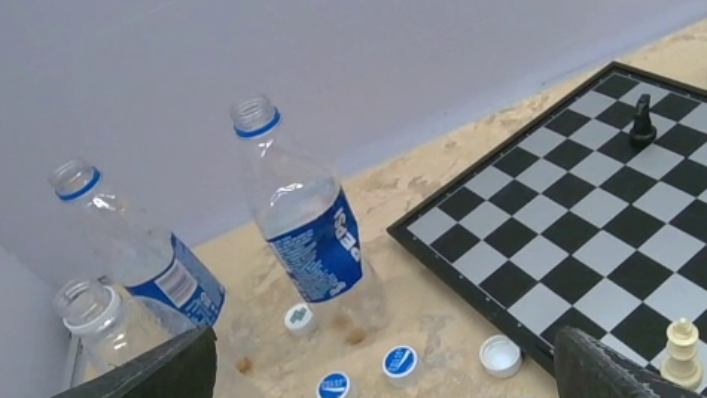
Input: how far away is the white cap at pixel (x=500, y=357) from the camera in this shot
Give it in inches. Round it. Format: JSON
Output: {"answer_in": 17}
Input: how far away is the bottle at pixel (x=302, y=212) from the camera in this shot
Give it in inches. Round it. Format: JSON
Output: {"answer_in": 16}
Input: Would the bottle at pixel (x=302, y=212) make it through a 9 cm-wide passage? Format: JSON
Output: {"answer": true}
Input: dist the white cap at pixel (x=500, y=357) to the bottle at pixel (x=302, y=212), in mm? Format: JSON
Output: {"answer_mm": 182}
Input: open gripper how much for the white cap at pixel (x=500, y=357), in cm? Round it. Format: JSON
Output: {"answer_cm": 3}
